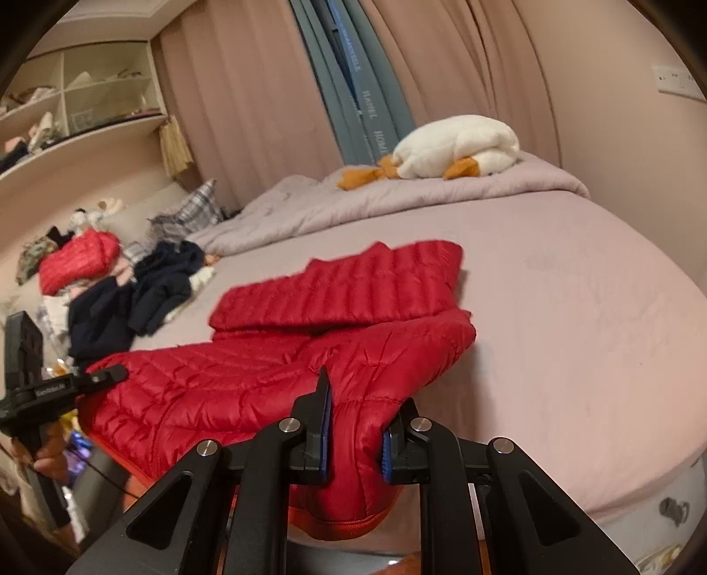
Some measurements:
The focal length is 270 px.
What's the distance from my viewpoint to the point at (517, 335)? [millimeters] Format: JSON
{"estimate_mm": 295}
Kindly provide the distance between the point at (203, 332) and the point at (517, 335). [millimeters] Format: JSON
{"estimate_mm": 614}
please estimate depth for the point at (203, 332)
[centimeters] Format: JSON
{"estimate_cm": 56.6}
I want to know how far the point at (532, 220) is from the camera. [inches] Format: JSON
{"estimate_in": 21.0}
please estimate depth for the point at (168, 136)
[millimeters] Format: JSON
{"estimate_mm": 1280}
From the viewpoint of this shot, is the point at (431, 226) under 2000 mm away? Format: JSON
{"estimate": true}
